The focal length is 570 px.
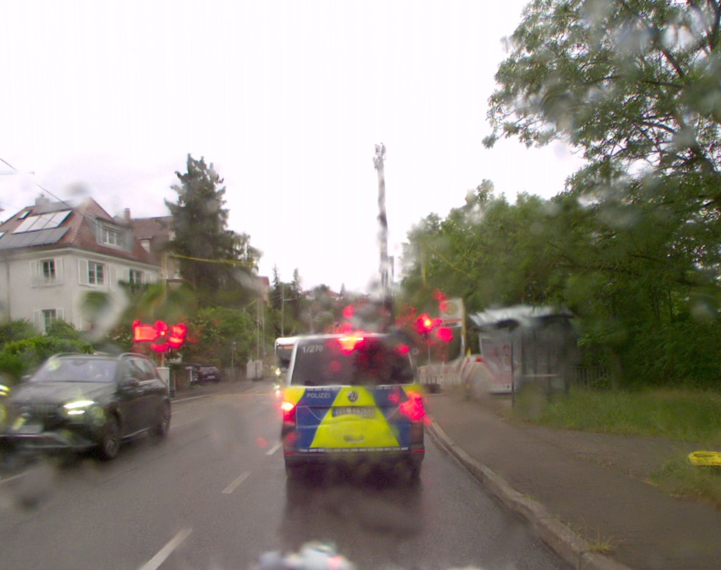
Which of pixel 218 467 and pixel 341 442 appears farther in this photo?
pixel 218 467

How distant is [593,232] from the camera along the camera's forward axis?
47.7 ft

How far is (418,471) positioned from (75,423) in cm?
554

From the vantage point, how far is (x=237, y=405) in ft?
64.1

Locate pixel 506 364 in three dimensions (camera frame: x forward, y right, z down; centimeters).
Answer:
(1910, 481, 267)

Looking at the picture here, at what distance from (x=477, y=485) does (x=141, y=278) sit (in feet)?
124

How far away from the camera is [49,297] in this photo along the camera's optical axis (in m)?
34.0

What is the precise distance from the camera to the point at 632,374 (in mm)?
19480

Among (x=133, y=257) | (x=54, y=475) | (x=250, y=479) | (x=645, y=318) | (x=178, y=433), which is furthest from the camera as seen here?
(x=133, y=257)

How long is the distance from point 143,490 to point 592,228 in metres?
10.8

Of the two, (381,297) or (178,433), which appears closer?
(178,433)

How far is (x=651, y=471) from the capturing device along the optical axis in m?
6.37

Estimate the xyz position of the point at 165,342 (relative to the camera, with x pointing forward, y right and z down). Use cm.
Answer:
(2327, -819, 239)

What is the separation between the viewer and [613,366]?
19786 mm

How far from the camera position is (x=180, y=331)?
93.9ft

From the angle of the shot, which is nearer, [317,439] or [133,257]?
[317,439]

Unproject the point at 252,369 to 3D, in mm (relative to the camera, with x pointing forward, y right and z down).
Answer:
(47646, -9289, 7182)

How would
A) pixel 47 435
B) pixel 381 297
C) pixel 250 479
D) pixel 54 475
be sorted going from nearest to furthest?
pixel 250 479
pixel 54 475
pixel 47 435
pixel 381 297

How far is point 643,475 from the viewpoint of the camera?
6613 millimetres

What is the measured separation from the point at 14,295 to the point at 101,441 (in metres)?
31.4

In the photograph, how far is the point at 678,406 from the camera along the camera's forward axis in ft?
43.6

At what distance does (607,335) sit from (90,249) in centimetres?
3001

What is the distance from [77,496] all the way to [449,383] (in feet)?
62.4
